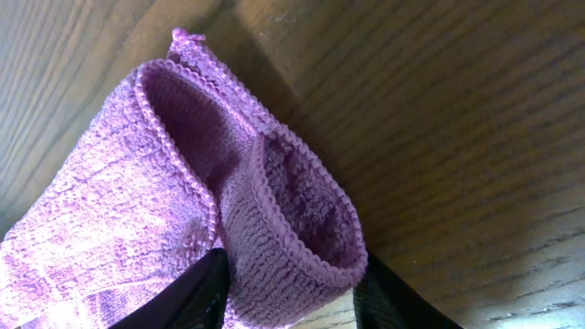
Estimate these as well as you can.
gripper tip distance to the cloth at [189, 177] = 45 mm
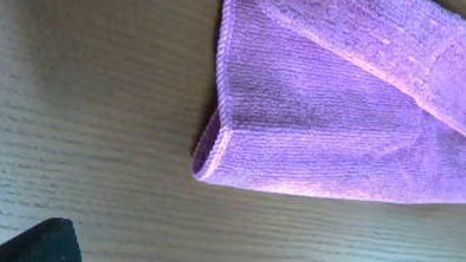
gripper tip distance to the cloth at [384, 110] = 177 mm
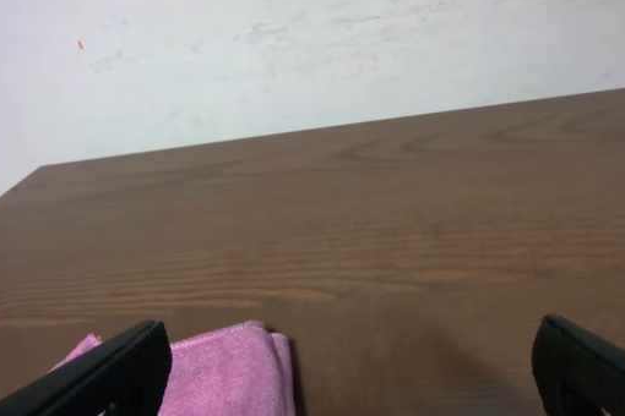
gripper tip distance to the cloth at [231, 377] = 183 mm
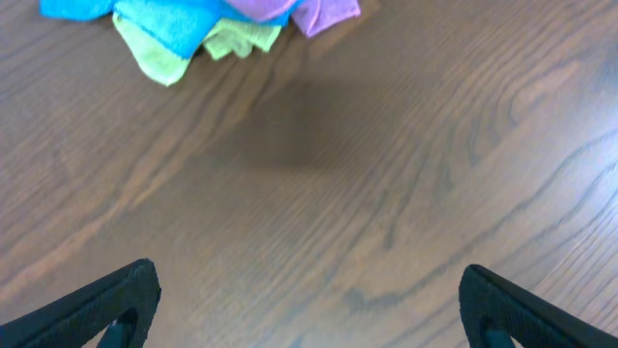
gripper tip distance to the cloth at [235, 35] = 266 mm
